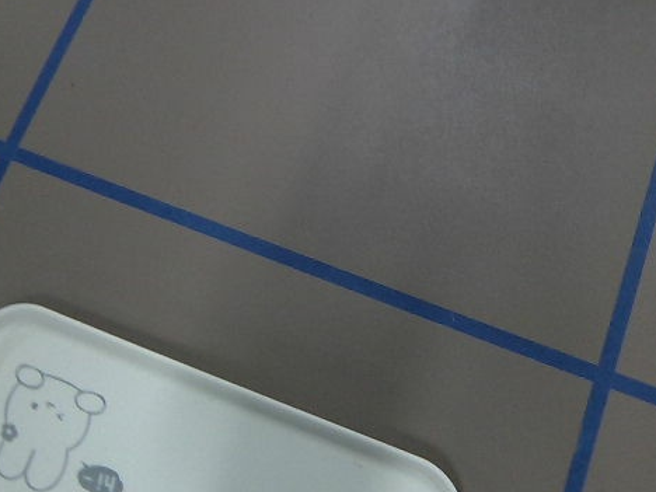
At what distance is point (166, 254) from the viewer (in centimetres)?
40.9

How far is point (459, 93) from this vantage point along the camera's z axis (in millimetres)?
420

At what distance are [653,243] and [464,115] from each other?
13.9 cm

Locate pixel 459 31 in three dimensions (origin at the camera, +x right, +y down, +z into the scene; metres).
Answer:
(0.088, -0.144, 0.428)

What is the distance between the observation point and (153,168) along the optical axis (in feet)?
1.38

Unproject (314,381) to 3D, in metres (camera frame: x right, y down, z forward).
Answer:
(-0.008, 0.081, 0.392)

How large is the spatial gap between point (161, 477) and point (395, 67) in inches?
11.54

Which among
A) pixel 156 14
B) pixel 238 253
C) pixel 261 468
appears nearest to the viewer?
pixel 261 468

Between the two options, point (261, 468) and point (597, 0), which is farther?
point (597, 0)

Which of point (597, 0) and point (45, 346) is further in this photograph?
point (597, 0)

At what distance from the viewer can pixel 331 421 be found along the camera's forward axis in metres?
0.39

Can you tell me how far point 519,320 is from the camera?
394 mm

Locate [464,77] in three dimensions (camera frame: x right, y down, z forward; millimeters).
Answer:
(90, -111, 422)

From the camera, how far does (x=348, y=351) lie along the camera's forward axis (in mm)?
394

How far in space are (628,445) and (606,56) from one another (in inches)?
9.52

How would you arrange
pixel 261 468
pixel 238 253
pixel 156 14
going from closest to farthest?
pixel 261 468 < pixel 238 253 < pixel 156 14

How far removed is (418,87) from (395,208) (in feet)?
0.27

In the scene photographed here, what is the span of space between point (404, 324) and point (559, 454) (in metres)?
0.11

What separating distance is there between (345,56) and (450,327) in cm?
18.9

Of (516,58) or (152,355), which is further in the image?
(516,58)

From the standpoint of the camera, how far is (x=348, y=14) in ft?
1.42

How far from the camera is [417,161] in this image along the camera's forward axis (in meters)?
0.41

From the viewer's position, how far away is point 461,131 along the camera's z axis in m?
0.42
